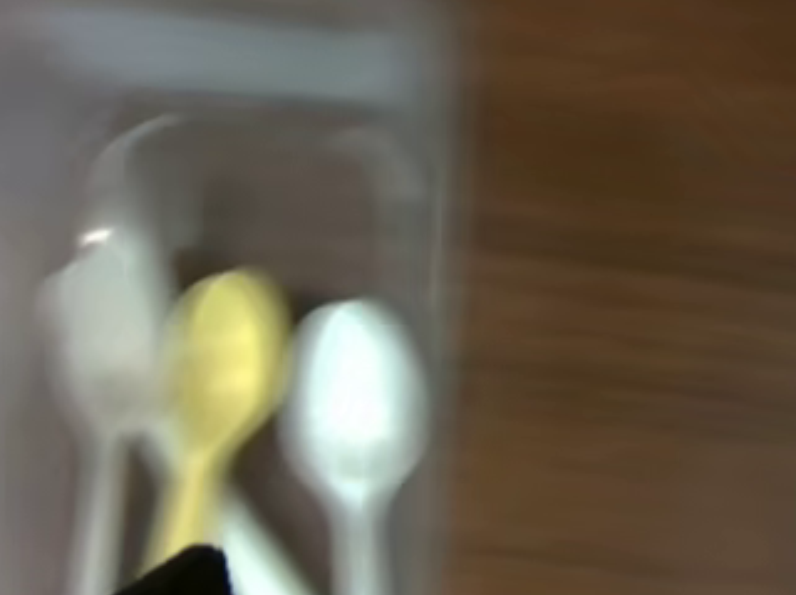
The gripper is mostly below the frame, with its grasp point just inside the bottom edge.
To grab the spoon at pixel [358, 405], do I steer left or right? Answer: left
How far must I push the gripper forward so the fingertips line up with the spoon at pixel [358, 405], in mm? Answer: I'd say 140 mm.
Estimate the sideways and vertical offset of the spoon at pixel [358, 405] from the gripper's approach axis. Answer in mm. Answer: It's 49 mm left and 64 mm down.
